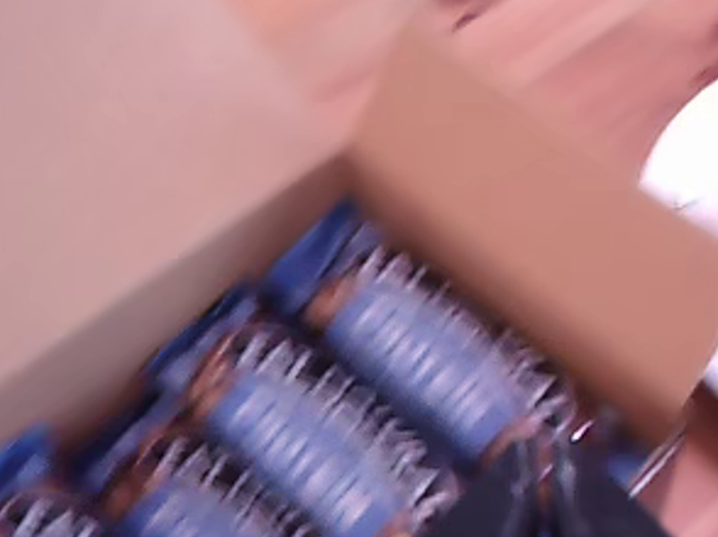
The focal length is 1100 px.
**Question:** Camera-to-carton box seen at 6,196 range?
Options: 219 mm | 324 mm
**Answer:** 324 mm

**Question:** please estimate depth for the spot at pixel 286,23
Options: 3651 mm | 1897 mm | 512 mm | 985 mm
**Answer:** 512 mm

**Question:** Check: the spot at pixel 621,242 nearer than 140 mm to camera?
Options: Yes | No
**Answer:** No

